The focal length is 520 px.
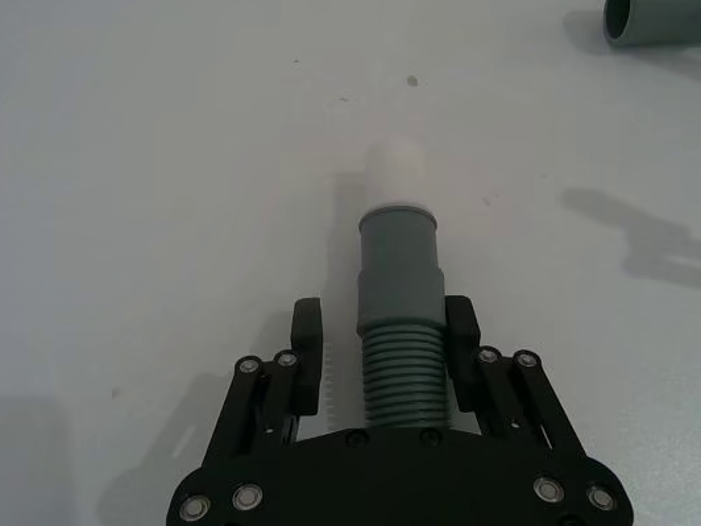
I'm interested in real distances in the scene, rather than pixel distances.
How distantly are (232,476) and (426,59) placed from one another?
19.0 cm

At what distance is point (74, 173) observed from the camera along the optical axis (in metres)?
0.213

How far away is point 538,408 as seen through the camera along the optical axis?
13.2 centimetres

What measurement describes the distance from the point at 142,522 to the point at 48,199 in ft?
0.426

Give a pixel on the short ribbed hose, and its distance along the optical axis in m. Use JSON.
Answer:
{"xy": [405, 384], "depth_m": 0.145}

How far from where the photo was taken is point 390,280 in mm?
155

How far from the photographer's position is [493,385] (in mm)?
139

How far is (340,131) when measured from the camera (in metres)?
0.213

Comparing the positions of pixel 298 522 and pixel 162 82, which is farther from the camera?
pixel 162 82

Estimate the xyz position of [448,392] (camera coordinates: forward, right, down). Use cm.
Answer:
(15.0, 2.9, 3.8)

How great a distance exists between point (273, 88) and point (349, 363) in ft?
0.413

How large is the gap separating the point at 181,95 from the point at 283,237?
88mm

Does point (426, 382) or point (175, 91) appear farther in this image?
point (175, 91)

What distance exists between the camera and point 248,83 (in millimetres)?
228

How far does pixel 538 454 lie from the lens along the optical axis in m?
0.109

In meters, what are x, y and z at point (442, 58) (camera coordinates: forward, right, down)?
(0.227, 0.040, -0.090)

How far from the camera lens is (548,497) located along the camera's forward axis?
3.95 inches
